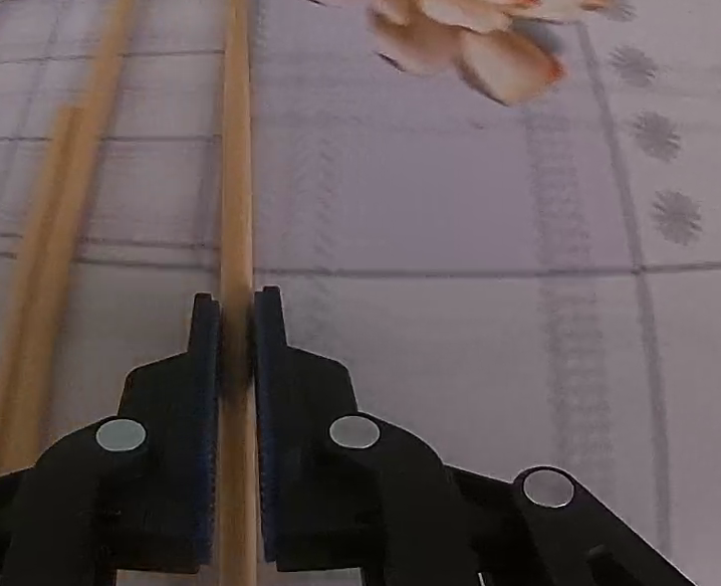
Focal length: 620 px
depth of pixel (177,122)
A. 0.148 m
B. 0.095 m
A.

what is distance of pixel (329,86) to the camera
A. 0.151 m
B. 0.041 m
C. 0.098 m
D. 0.063 m
A.

Work out how far pixel (81,38) is from the camera's viewpoint.
A. 0.074 m
B. 0.159 m
C. 0.035 m
B.

Pixel (134,446) — depth?
A. 0.074 m
B. 0.156 m
A.

Estimate how far from the lens pixel (638,86) is.
A. 0.528 m
B. 0.348 m
C. 0.151 m
D. 0.229 m
C.

In this picture, how far from the camera is pixel (272,16)?
A. 0.161 m
B. 0.363 m
C. 0.242 m
D. 0.107 m
A.

How far does the camera sit from pixel (669,436)?
A. 0.118 m
B. 0.277 m
C. 0.181 m
A.

